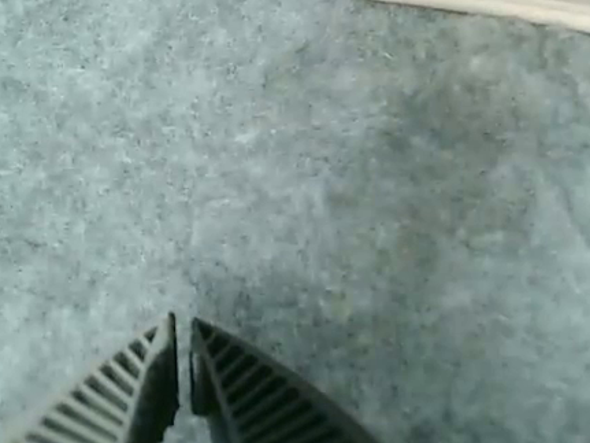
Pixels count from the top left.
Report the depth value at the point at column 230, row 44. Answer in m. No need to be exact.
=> 0.17 m.
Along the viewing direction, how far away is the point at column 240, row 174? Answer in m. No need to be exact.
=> 0.16 m.
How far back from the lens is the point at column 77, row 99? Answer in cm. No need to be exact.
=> 17 cm.
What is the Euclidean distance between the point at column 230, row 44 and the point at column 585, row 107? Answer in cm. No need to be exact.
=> 10 cm.
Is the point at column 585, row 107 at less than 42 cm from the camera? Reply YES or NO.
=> YES.
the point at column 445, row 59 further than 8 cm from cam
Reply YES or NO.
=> YES.
